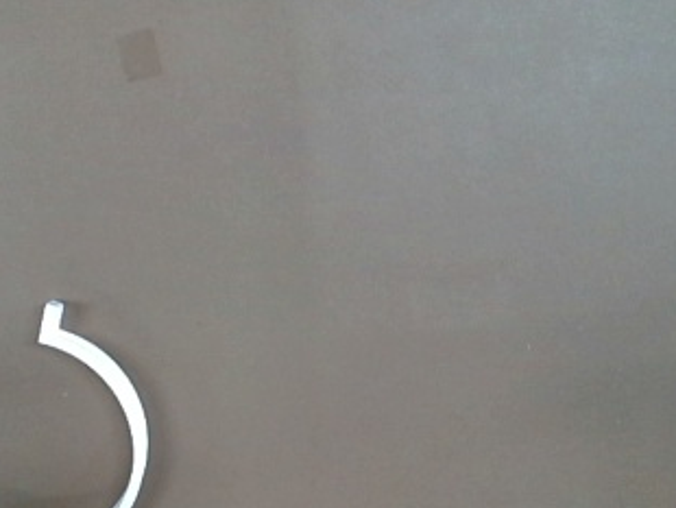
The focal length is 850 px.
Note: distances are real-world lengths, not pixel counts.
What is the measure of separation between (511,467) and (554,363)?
0.250 ft

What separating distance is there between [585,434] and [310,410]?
0.185 meters

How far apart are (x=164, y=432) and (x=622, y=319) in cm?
31.2

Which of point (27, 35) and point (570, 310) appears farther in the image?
point (570, 310)

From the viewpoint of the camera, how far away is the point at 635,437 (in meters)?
0.593

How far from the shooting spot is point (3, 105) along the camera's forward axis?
0.521 metres

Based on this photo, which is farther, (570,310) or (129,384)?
(570,310)

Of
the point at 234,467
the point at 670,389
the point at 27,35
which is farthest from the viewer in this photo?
the point at 670,389

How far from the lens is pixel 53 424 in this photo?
1.766 feet

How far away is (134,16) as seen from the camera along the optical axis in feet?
1.737

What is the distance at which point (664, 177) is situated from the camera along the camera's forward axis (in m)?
0.583

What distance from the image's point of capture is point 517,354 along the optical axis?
578 mm

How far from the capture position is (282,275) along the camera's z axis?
0.553 meters

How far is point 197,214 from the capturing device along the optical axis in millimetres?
543

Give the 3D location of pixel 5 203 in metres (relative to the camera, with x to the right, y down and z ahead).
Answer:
(-0.214, -0.033, 0.525)

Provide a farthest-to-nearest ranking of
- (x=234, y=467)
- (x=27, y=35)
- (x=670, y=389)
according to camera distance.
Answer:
(x=670, y=389) → (x=234, y=467) → (x=27, y=35)

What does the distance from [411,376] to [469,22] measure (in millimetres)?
229

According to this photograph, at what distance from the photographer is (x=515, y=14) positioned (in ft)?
1.846

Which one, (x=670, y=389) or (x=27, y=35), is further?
(x=670, y=389)

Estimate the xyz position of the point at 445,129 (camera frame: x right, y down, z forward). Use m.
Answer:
(0.067, -0.079, 0.562)

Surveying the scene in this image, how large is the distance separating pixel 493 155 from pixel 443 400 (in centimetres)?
16.3

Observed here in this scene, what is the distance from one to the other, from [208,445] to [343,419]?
0.302 ft

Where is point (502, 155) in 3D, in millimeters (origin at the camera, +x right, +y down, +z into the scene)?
(103, -62, 568)
